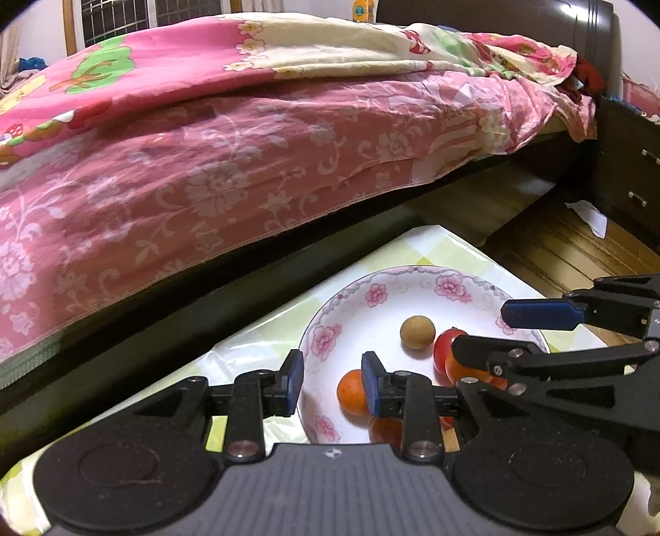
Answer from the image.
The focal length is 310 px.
**Which is at less depth: the pale checked cloth at pixel <428, 243> or the white paper scrap at pixel <589, 216>?**
The pale checked cloth

**The tan round fruit at pixel <417, 332> less wide than 0.012 m?**
No

**I'm wondering how far the pink floral cover at pixel <206, 165> is from the pale checked cloth at pixel <428, 243>. Answer in m.**
Approximately 0.225 m

**If I drew a straight line from the white paper scrap at pixel <589, 216> to the tan round fruit at pixel <417, 332>, how long would it be? Answer in m.**
Approximately 1.197 m

